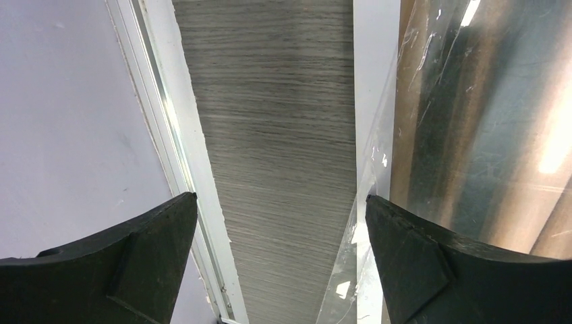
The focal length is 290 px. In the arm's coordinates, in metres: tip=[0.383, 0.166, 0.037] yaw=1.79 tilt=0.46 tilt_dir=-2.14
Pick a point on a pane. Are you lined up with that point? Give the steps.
Pane: pixel (472, 102)
Where the gripper would land: (292, 178)
Error right in the picture ≈ 0.074 m
Error up in the picture ≈ 0.056 m
Picture right, in the arm's axes = (cos(yaw), sin(yaw)) = (cos(1.79), sin(1.79)) = (-0.217, 0.976)
Picture up, in the arm's axes = (-sin(yaw), cos(yaw)) = (-0.976, -0.217)
Move = error right × picture right + error up × picture up = 0.074 × (-0.217, 0.976) + 0.056 × (-0.976, -0.217) = (-0.071, 0.060) m
Target = tip + move = (0.383, 0.166) + (-0.071, 0.060) = (0.312, 0.226) m
Distance to move = √((-0.071)² + 0.060²) = 0.093 m
Lined up (within 0.02 m)? 0.093 ≥ 0.02, so no
